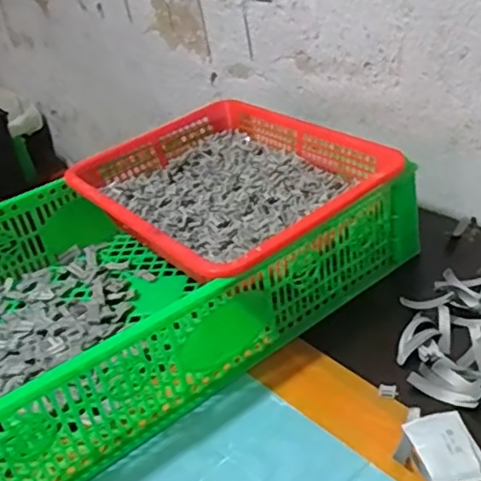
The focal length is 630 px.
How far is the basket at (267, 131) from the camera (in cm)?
64.0
